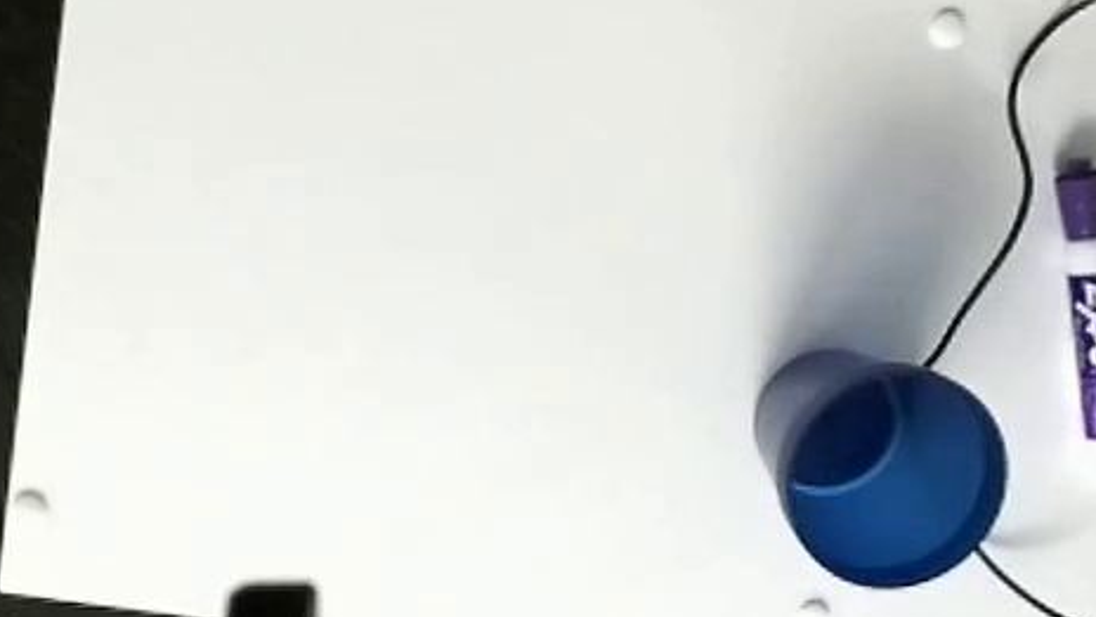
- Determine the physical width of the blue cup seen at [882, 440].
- About 3.2 in
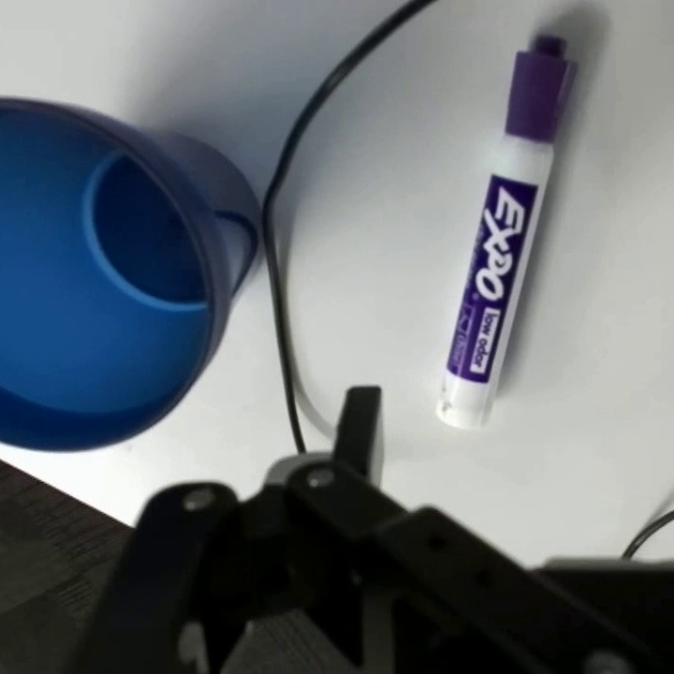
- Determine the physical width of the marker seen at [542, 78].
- About 0.6 in
